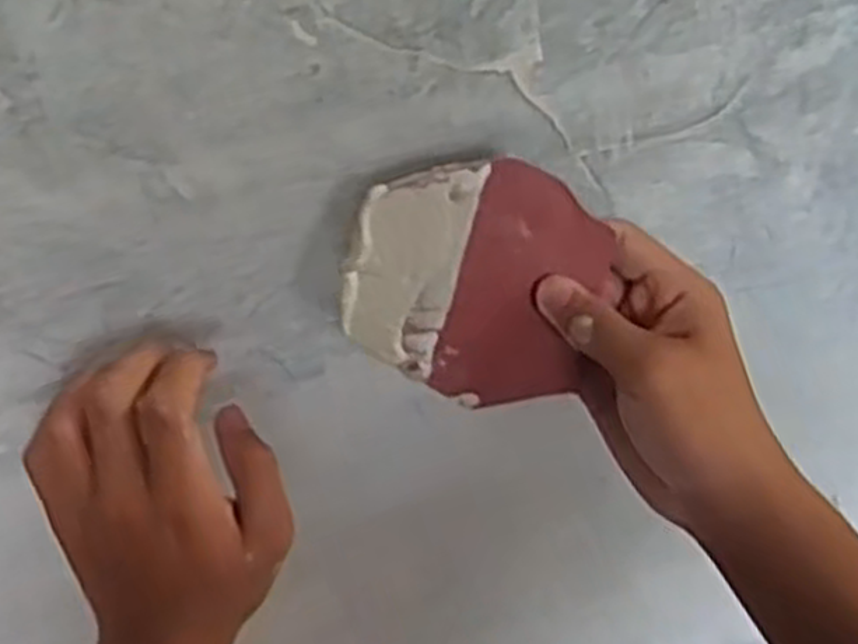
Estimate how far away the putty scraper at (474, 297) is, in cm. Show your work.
Edges: (341, 286), (623, 286)
Physical size ~ 11.2 cm
Size in pixels = 623 - 341 = 282 px
Focal length ~ 1070 px
Depth = focal length * physical size / size in pixels = 1070 * 11.2 / 282 = 42.5 cm
